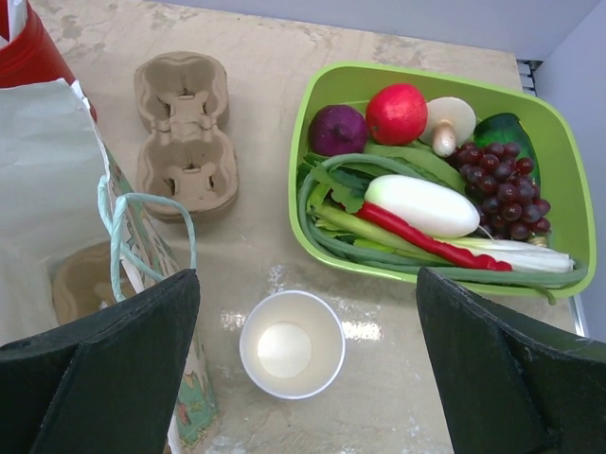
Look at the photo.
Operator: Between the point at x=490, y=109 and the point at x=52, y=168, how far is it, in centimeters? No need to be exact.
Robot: 50 centimeters
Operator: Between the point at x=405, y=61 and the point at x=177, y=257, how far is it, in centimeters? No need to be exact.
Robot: 46 centimeters
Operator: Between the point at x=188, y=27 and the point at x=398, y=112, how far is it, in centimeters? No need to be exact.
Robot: 35 centimeters
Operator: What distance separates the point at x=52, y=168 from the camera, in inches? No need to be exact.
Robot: 10 inches
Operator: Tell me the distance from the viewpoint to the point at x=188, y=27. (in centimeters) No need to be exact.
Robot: 56 centimeters
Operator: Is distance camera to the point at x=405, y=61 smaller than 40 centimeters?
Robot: no
